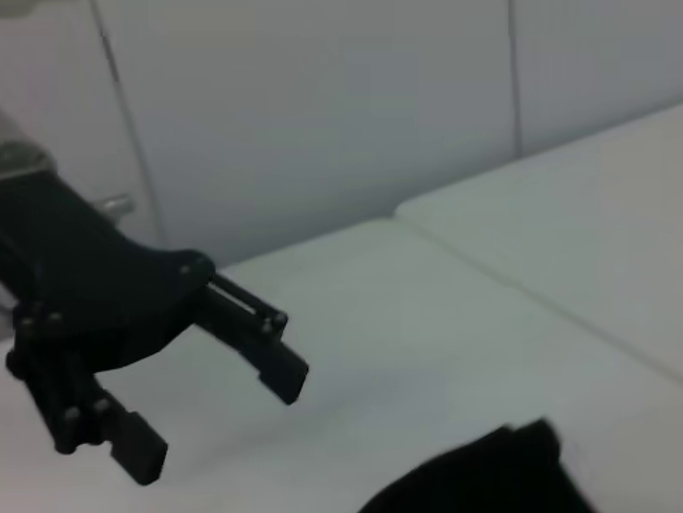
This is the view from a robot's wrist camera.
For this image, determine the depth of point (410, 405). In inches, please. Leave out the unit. 22.2
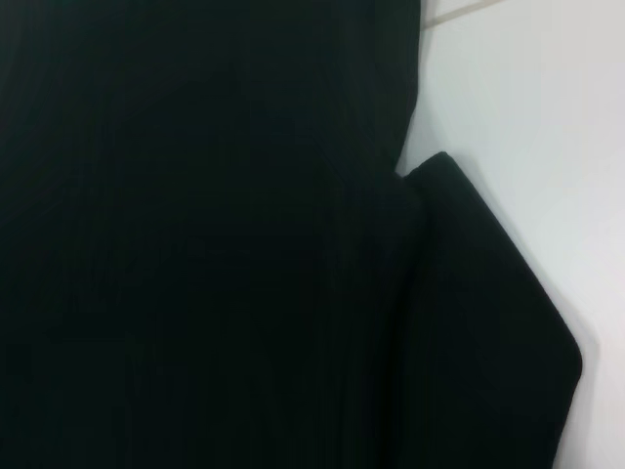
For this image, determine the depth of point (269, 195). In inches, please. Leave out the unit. 12.8
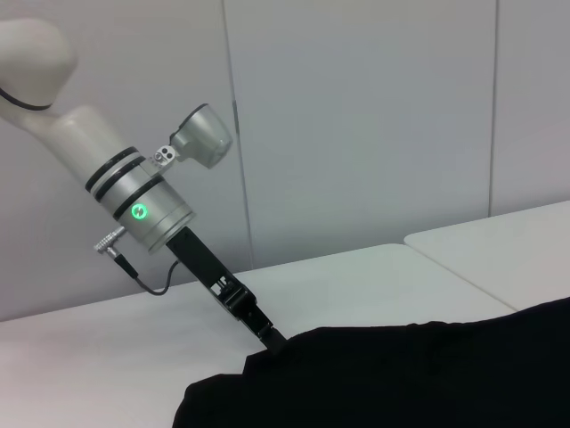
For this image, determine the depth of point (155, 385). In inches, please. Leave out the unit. 20.4
